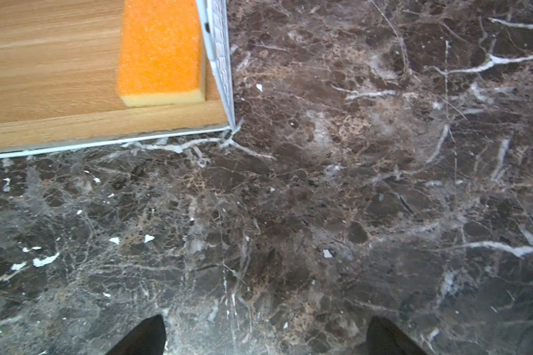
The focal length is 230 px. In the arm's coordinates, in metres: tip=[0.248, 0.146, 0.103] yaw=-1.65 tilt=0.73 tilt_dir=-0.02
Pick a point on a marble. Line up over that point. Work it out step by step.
Marble: at (397, 193)
Going straight down, the gripper lands at: (267, 296)
Gap right in the image ≈ 0.114 m
Gap up in the image ≈ 0.078 m
Image right, in the arm's axes = (cos(yaw), sin(yaw)) = (cos(-1.65), sin(-1.65)) = (-0.079, -0.997)
Image up, in the arm's axes = (-sin(yaw), cos(yaw)) = (0.997, -0.079)
Move = gap right × image right + gap up × image up = 0.114 × (-0.079, -0.997) + 0.078 × (0.997, -0.079) = (0.069, -0.120) m
New position = tip + move = (0.248, 0.146) + (0.069, -0.120) = (0.317, 0.026) m
Length of the move = √(0.069² + (-0.120)²) = 0.138 m
Lined up to begin with (within 0.02 m)? 0.138 ≥ 0.02, so no
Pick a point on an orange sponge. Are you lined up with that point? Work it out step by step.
Orange sponge: at (161, 60)
Going straight down, the gripper lands at: (267, 296)
Gap right in the image ≈ -0.086 m
Gap up in the image ≈ 0.179 m
Image right, in the arm's axes = (cos(yaw), sin(yaw)) = (cos(-1.65), sin(-1.65)) = (-0.079, -0.997)
Image up, in the arm's axes = (-sin(yaw), cos(yaw)) = (0.997, -0.079)
Move = gap right × image right + gap up × image up = -0.086 × (-0.079, -0.997) + 0.179 × (0.997, -0.079) = (0.185, 0.072) m
New position = tip + move = (0.248, 0.146) + (0.185, 0.072) = (0.433, 0.218) m
Length of the move = √(0.185² + 0.072²) = 0.199 m
Lined up (within 0.02 m)? 0.199 ≥ 0.02, so no
